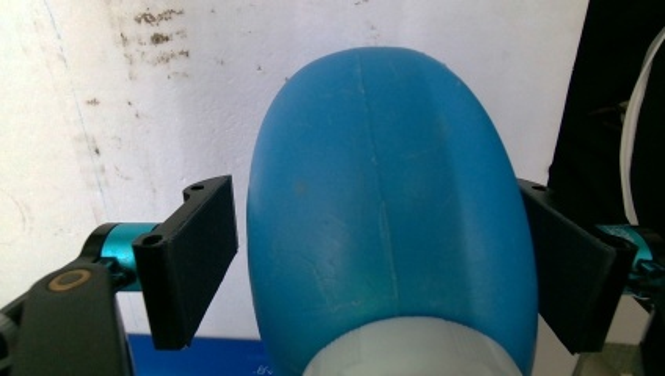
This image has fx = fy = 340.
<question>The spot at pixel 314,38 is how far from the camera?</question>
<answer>Looking through the camera, the spot at pixel 314,38 is about 193 millimeters away.</answer>
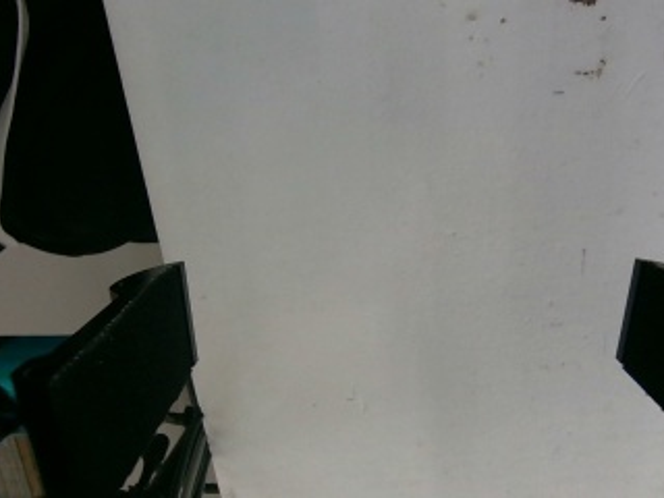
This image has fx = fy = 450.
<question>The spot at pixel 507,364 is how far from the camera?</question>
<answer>Looking through the camera, the spot at pixel 507,364 is about 260 millimeters away.</answer>
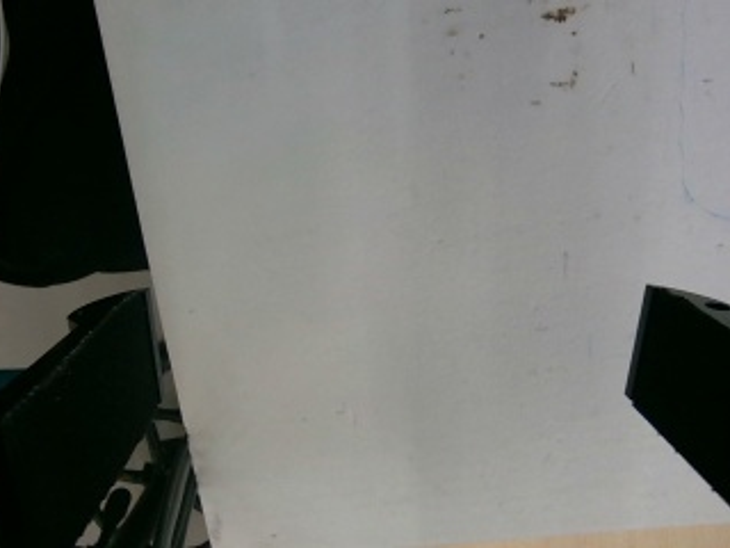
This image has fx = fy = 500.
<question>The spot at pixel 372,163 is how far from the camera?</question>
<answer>Looking through the camera, the spot at pixel 372,163 is about 270 millimeters away.</answer>
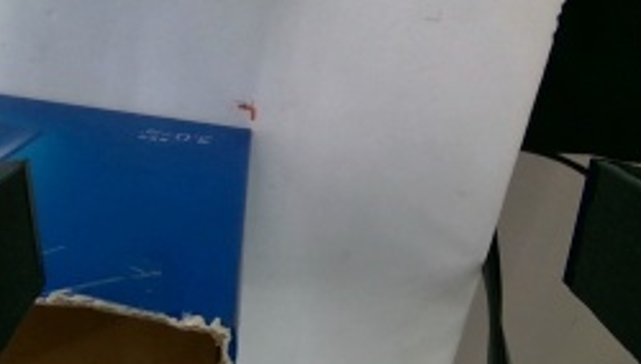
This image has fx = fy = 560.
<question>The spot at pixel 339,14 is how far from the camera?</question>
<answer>Looking through the camera, the spot at pixel 339,14 is about 271 millimeters away.</answer>
